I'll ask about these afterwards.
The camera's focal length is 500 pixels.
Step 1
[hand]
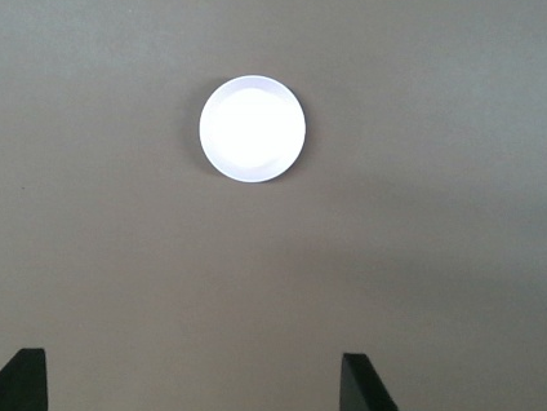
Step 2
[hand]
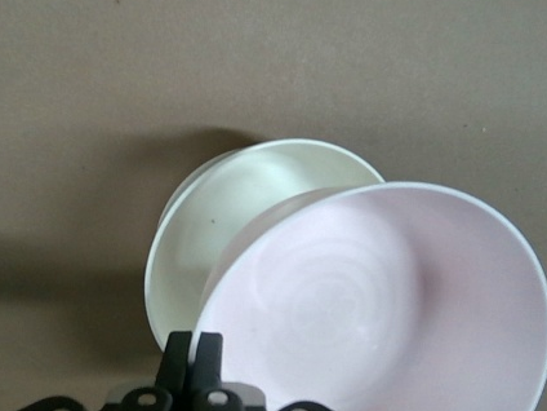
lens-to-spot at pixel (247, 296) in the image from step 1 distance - 64.9 cm
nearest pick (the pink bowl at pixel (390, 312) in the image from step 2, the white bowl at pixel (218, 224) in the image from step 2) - The pink bowl
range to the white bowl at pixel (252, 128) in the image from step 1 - 59.9 cm
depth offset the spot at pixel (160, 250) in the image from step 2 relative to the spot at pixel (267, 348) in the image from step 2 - 3.4 cm
